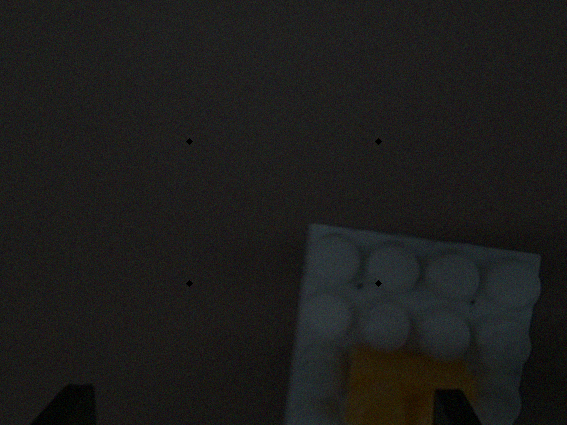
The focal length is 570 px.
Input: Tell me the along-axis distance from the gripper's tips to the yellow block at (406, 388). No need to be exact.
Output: approx. 115 millimetres
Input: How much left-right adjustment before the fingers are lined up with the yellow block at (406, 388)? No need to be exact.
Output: 62 millimetres right
